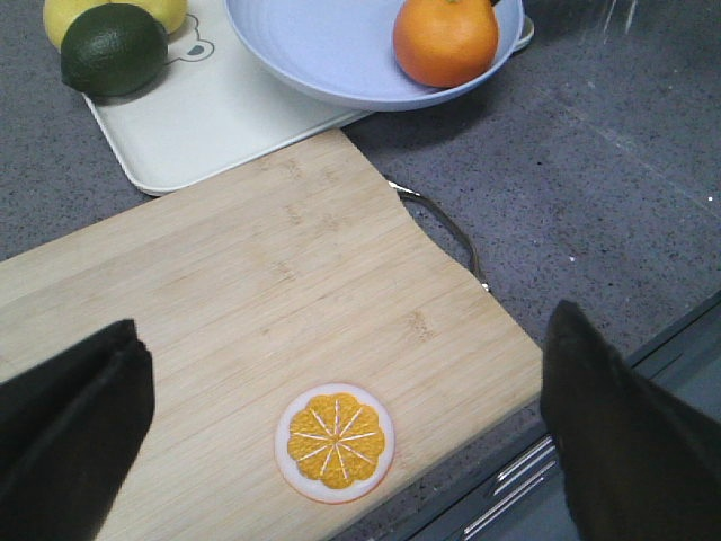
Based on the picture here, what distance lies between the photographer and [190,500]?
10.16 inches

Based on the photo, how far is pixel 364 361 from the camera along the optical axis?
0.983ft

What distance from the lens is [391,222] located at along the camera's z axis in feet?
1.18

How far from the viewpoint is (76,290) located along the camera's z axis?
0.33 metres

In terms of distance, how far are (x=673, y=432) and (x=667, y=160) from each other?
39.4 centimetres

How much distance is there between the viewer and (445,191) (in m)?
0.40

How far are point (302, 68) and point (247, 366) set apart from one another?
285 millimetres

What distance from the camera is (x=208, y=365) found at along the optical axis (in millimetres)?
300

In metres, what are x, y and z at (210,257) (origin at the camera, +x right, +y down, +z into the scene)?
(-0.094, 0.007, 0.345)

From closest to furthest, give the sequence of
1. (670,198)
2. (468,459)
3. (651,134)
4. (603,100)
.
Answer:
(468,459), (670,198), (651,134), (603,100)

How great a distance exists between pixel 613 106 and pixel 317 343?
31.4cm

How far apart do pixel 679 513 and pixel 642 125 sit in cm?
42.5

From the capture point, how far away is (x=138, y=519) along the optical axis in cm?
25.4

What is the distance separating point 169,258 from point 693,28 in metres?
0.50

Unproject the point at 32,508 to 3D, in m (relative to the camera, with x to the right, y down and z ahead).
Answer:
(-0.041, 0.032, 0.068)

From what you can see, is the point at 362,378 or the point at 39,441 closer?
the point at 39,441

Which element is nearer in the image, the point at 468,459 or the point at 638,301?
the point at 468,459

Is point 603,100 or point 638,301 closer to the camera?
point 638,301

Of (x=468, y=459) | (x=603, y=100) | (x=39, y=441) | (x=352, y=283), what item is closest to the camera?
(x=39, y=441)

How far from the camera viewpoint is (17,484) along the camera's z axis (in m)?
0.07

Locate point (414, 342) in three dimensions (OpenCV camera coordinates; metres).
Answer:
(0.029, 0.054, 0.306)

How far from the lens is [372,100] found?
0.39 m

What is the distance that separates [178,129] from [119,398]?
38.6 centimetres
